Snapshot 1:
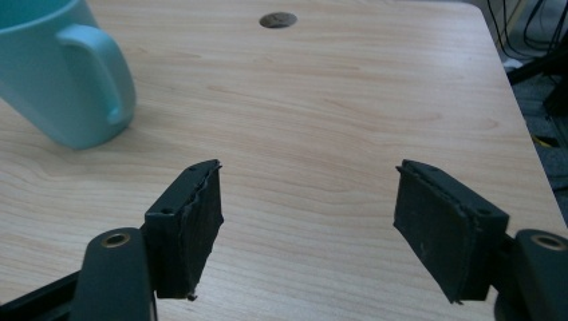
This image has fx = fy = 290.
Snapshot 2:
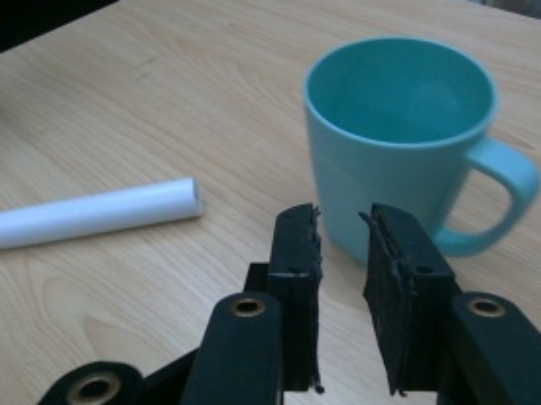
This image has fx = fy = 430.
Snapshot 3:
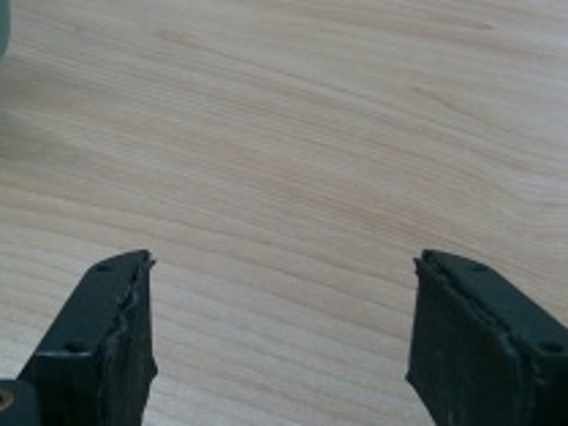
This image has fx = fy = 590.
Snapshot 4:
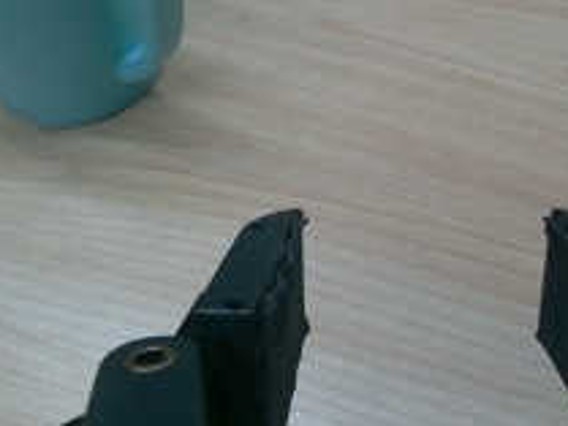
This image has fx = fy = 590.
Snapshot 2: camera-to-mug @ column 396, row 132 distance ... 24.8 centimetres.
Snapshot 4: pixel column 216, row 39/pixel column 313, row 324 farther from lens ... Pixel column 216, row 39.
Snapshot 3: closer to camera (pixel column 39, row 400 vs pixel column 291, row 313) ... Pixel column 39, row 400.
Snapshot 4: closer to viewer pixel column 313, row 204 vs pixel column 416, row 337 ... Pixel column 416, row 337.
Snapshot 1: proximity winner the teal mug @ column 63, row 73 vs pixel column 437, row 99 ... The teal mug @ column 63, row 73.
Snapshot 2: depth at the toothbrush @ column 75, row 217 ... 27.6 centimetres.
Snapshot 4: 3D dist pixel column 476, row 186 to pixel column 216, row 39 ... 14.3 centimetres.
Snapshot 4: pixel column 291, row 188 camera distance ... 21.7 centimetres.
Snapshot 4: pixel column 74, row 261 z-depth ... 21.1 centimetres.
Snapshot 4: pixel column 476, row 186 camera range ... 20.4 centimetres.
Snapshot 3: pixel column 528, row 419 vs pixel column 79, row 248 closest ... Pixel column 528, row 419.
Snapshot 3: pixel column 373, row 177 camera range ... 21.7 centimetres.
